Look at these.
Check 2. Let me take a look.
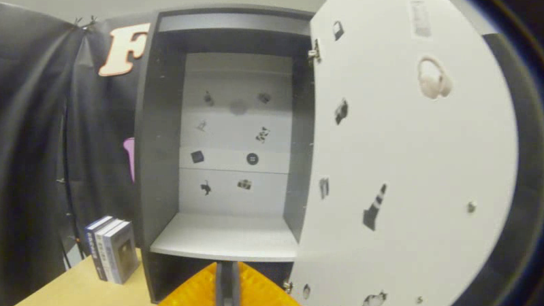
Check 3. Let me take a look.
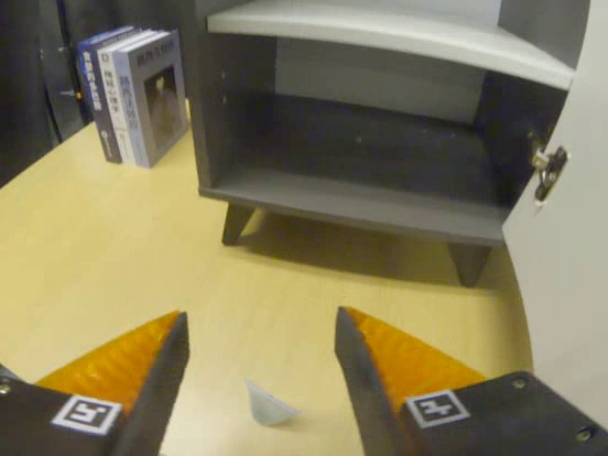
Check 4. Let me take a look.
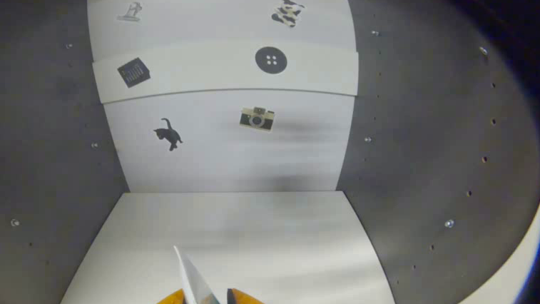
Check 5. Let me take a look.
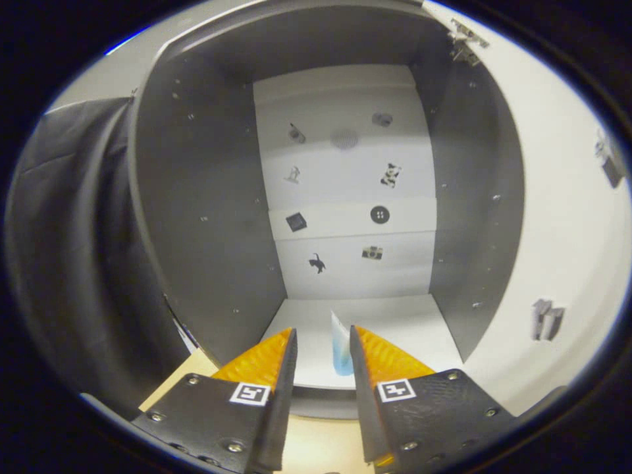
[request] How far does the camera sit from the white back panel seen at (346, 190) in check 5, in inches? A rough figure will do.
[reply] 17
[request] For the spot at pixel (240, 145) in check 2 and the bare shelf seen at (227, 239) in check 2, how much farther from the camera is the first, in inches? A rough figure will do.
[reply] 9
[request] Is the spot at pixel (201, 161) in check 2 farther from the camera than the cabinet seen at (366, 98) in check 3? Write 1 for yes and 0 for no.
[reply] 1
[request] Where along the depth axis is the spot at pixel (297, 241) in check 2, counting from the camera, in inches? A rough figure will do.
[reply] 19
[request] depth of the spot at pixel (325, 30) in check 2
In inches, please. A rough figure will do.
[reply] 16
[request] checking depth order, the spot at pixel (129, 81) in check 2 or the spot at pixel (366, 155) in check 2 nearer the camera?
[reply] spot at pixel (366, 155) in check 2
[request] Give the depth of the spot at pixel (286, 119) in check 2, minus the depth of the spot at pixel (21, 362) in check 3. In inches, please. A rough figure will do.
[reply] 17
